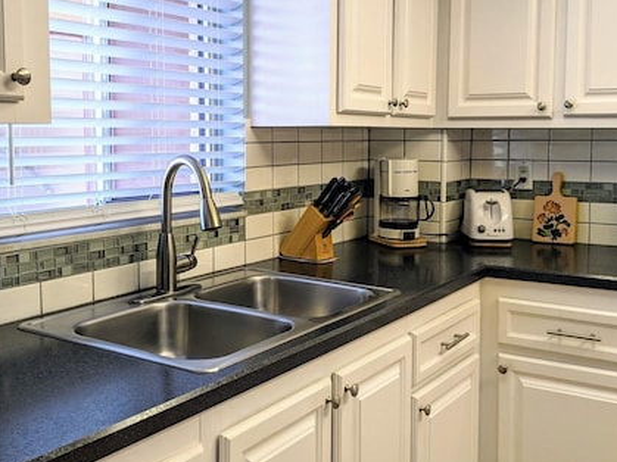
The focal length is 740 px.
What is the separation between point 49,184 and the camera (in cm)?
179

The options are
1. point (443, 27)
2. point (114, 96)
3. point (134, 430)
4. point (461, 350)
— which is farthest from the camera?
point (443, 27)

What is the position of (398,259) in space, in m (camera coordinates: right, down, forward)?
(0.30, 0.10, 2.54)

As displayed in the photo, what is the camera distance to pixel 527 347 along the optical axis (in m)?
2.40

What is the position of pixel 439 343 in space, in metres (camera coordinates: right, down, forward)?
(0.38, 0.32, 2.17)

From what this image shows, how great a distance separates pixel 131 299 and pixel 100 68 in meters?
0.59

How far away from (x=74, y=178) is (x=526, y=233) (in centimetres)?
185

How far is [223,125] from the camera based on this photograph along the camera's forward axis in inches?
89.7

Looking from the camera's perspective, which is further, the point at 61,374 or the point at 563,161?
the point at 563,161

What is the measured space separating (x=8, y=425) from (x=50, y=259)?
2.29 feet

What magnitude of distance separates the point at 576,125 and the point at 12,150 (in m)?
1.86

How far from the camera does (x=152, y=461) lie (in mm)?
1232

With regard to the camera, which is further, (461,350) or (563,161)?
(563,161)

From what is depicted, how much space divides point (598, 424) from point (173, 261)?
139 cm

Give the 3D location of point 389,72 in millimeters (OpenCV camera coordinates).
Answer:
(270, -528, 2460)

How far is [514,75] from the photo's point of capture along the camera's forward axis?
2.65 metres

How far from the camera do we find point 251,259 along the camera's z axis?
242 cm

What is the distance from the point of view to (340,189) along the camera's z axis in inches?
96.4

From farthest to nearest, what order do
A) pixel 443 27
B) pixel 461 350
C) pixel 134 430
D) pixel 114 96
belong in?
pixel 443 27 → pixel 461 350 → pixel 114 96 → pixel 134 430

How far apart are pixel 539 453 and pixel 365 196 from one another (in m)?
1.15

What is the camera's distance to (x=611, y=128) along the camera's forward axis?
2.71m

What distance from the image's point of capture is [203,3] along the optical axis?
7.19 feet
